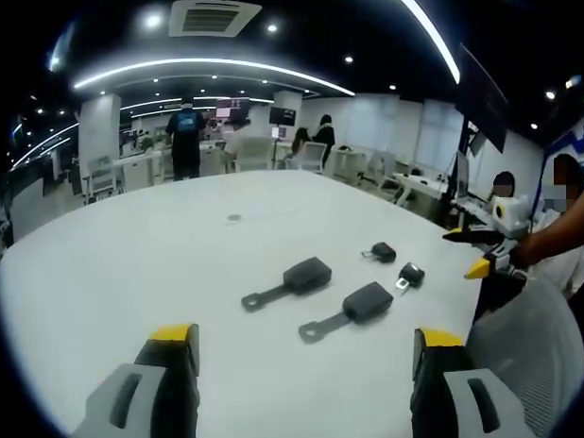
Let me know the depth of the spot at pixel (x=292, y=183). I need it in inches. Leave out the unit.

36.8

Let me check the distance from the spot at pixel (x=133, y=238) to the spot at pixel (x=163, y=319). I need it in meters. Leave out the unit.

0.277

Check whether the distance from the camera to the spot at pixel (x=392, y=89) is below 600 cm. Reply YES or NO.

YES

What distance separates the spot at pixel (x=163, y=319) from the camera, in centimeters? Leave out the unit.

21.5

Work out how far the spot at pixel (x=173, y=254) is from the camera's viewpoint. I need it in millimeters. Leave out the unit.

354

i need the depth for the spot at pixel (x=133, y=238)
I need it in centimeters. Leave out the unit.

37.6

